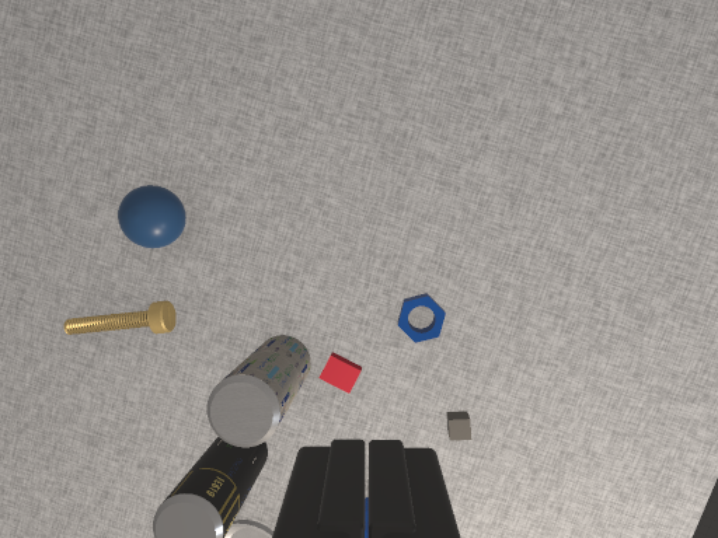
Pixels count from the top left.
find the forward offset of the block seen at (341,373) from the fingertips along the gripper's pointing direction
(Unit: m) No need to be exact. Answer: 0.34 meters.
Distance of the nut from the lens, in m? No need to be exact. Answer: 0.45 meters.
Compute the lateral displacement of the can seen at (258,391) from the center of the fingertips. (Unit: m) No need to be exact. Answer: Left 0.08 meters.
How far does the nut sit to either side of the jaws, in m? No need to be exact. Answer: Right 0.05 meters.
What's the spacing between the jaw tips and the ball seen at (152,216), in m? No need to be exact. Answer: 0.37 meters.
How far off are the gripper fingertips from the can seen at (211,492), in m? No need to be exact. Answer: 0.30 meters.
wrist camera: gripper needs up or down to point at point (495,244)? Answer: Up.
